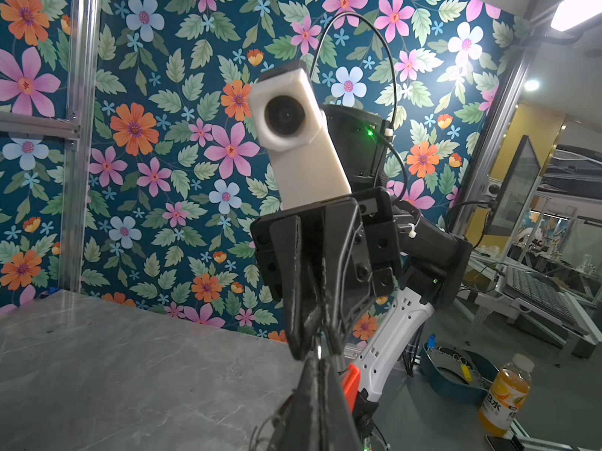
Looking at this photo, what's the depth of the orange juice bottle? Give it in centimeters.
61.9
Estimate the physical length of the orange juice bottle from the picture. Give it in centimeters.
20.4
